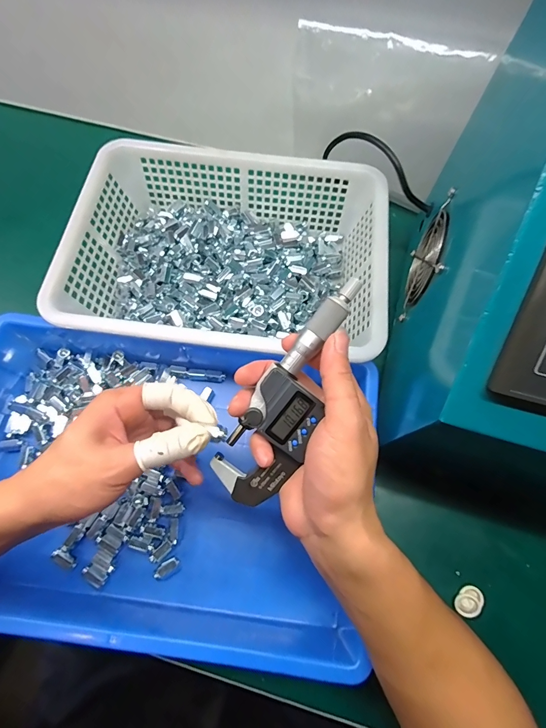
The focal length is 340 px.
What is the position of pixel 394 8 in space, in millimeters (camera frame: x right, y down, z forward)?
(110, -324, 314)

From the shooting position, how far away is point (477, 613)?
0.989 ft

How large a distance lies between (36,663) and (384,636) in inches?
17.99

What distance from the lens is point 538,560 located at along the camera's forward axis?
1.066 ft

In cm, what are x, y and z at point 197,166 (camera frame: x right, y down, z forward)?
(-8.6, -22.5, 39.2)

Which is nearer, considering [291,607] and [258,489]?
[258,489]

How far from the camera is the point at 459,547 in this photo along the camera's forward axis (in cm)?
32.9

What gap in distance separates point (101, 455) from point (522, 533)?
382 mm

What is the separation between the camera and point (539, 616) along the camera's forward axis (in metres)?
0.307

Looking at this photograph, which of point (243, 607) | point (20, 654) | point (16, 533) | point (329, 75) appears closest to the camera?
point (16, 533)

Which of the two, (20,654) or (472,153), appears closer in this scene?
(472,153)

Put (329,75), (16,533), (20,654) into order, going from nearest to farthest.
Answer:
1. (16,533)
2. (329,75)
3. (20,654)

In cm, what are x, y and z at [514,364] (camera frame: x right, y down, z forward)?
(12.9, 0.0, 18.3)

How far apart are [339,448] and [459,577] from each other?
0.779 ft

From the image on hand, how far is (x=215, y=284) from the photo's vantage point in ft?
1.306

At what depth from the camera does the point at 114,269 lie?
1.295ft

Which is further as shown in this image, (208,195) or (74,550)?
(208,195)

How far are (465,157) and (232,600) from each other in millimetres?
455

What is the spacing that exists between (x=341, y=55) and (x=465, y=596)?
50.8 centimetres

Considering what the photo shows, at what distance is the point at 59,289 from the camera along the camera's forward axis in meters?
0.322

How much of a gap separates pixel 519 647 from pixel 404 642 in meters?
0.196

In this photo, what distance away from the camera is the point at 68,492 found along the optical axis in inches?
7.66

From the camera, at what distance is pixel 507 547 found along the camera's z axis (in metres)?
0.329
